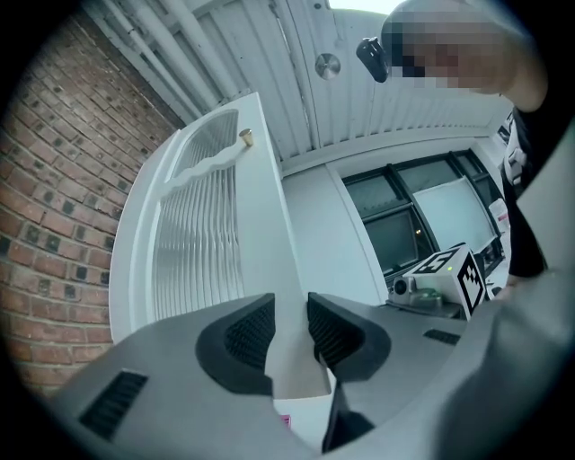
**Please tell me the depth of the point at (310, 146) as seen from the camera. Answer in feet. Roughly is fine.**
5

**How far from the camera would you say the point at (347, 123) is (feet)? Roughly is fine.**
4

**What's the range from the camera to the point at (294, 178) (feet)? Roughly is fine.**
6

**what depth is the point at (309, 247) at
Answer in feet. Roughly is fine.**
4

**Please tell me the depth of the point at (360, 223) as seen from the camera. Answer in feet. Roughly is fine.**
4

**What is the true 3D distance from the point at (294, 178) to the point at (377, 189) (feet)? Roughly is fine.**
4

